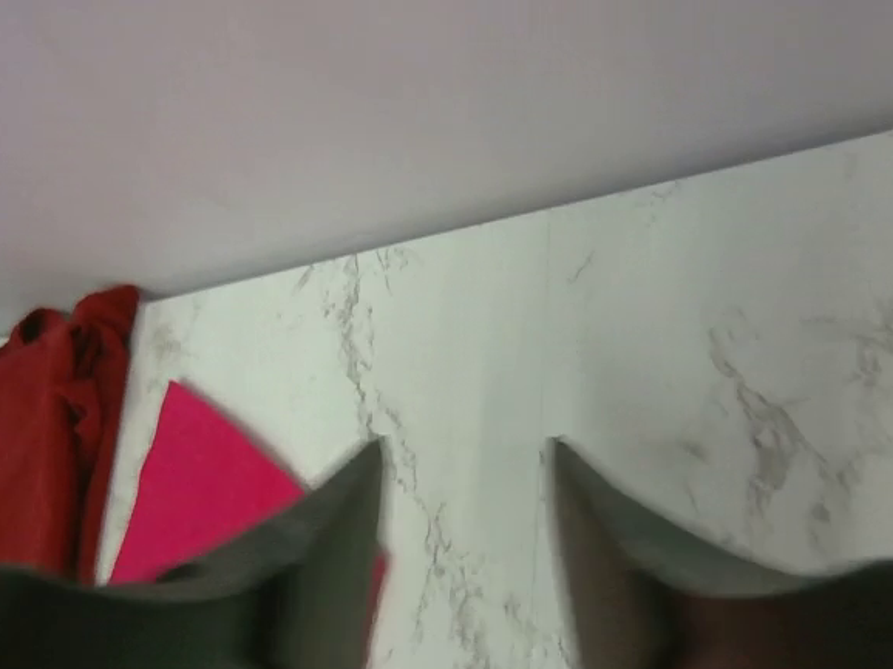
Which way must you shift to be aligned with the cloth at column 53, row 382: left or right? left
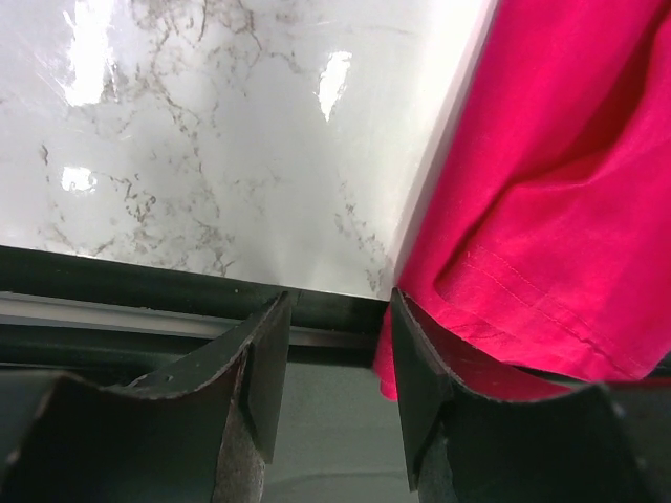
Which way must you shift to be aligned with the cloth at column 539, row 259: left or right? right
